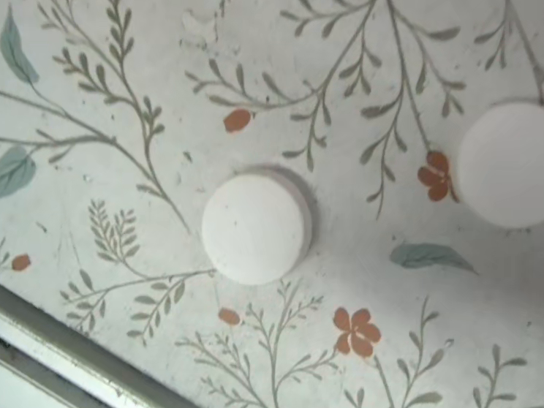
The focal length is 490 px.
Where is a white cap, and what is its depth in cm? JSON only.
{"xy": [257, 220], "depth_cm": 17.6}
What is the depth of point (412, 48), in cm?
17.3
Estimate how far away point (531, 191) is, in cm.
16.3
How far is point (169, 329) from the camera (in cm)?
19.4
